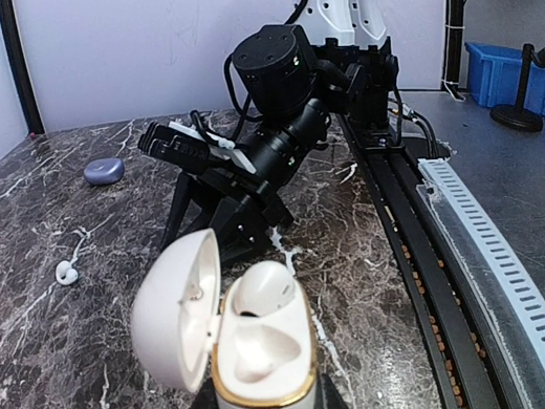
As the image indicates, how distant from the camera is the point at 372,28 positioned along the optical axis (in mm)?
429

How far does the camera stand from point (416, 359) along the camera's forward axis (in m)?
0.23

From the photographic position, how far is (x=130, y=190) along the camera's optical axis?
459mm

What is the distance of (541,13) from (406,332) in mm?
1079

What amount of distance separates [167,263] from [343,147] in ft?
1.53

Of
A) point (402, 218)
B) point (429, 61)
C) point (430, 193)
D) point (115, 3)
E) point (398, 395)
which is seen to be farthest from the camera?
point (429, 61)

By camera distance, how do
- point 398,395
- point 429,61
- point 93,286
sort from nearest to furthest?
point 398,395
point 93,286
point 429,61

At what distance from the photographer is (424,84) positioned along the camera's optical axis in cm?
74.2

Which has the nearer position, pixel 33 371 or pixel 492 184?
pixel 33 371

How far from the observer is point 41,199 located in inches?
17.94

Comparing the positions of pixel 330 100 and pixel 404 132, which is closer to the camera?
pixel 330 100

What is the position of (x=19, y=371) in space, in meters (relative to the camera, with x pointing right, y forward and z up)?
(-0.208, 0.224, -0.140)

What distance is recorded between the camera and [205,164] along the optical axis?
0.27 m

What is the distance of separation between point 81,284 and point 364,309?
10.36 inches

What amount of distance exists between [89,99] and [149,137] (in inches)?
25.80

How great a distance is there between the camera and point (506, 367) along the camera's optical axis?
8.19 inches

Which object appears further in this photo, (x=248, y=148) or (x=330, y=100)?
(x=330, y=100)

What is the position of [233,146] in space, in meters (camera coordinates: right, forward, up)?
(-0.031, 0.277, 0.045)

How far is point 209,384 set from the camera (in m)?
0.08

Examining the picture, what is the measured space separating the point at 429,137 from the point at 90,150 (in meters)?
0.58

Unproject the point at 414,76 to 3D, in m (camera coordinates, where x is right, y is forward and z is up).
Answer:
(0.321, 0.733, 0.287)

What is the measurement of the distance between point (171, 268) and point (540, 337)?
29.1 centimetres

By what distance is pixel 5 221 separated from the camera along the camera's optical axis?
413 millimetres
